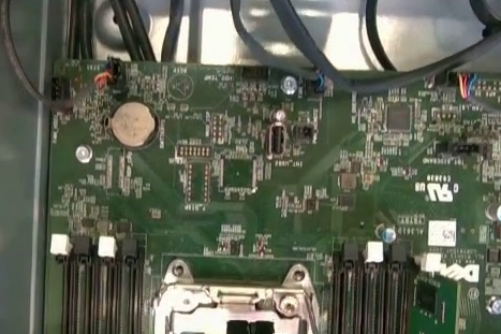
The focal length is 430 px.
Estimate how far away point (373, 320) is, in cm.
19.4
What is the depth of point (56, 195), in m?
0.20
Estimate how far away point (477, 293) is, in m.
0.20
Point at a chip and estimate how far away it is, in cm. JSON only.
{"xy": [399, 111], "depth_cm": 19.8}
